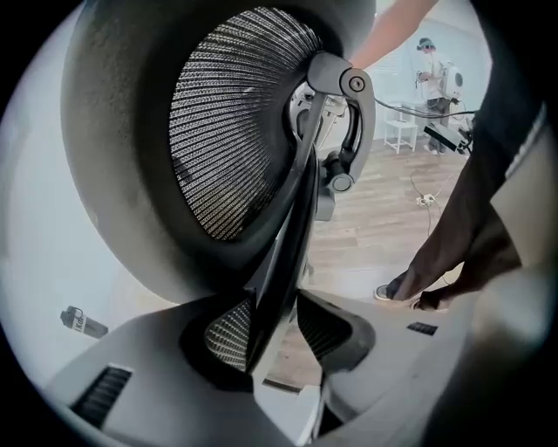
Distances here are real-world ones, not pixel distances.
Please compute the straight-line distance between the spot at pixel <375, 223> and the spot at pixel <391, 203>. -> ~32.6 centimeters
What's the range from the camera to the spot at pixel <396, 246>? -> About 87.1 centimeters.
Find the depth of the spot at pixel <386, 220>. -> I'd say 104.6 centimeters.
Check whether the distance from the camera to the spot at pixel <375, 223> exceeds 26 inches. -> Yes
